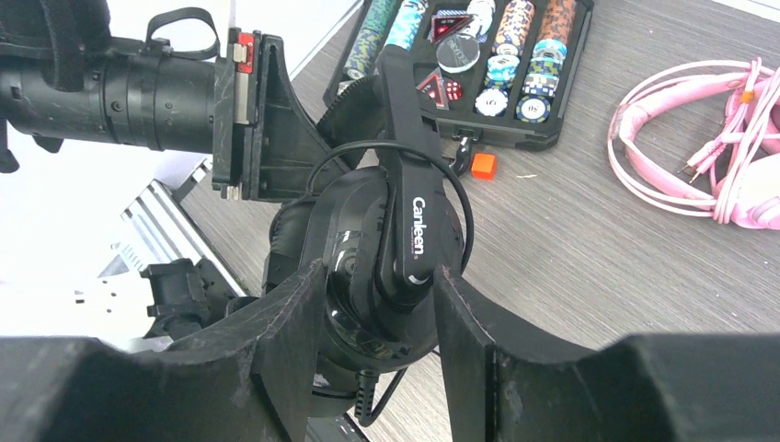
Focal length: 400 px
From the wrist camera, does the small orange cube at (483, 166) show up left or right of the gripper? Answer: right
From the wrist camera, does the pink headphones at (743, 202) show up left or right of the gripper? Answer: right
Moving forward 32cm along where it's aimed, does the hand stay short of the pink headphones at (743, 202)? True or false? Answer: false
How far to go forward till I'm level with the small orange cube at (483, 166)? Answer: approximately 303mm
